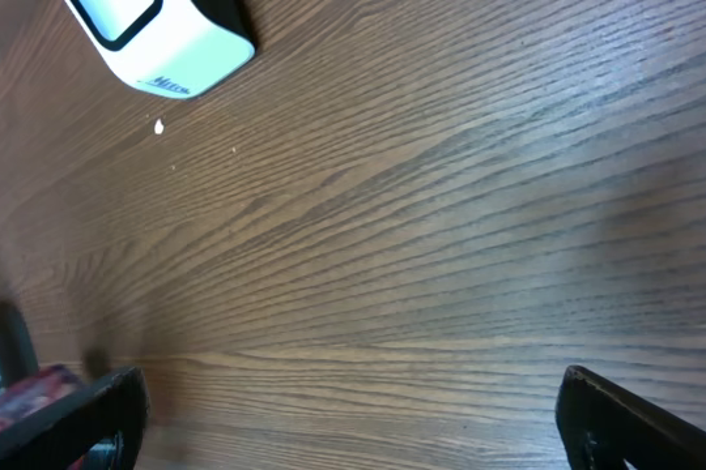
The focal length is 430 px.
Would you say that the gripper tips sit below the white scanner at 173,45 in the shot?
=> yes
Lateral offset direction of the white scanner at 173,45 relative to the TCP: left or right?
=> left
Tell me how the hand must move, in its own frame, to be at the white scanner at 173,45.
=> left by 4.4 inches, then up by 2.7 inches, then forward by 8.4 inches
